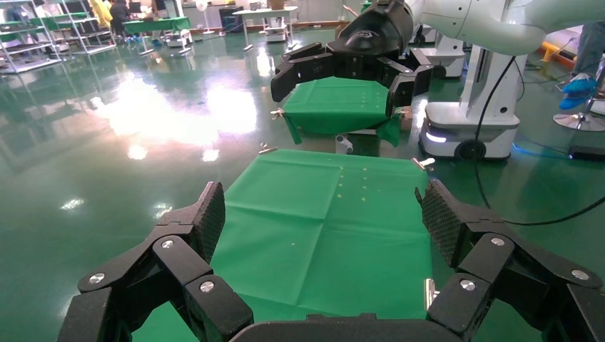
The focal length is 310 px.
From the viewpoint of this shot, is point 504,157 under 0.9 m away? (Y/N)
N.
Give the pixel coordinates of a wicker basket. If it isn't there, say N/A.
N/A
